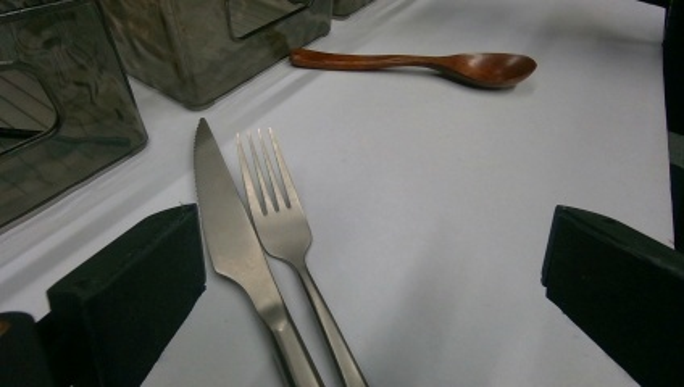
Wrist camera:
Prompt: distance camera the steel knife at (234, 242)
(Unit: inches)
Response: The depth is 6.0in.

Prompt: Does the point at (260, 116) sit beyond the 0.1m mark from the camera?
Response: Yes

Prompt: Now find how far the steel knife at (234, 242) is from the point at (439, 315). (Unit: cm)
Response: That's roughly 9.3cm.

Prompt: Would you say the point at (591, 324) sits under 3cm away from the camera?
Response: No

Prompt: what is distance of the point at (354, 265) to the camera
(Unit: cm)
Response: Depth: 15.7cm.

